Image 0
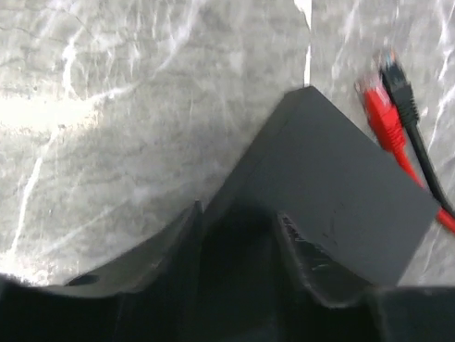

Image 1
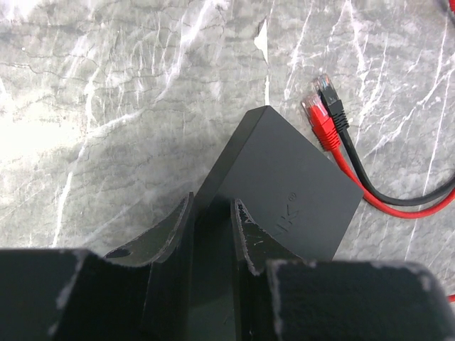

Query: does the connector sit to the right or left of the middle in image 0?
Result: Right.
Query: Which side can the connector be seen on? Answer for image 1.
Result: Right.
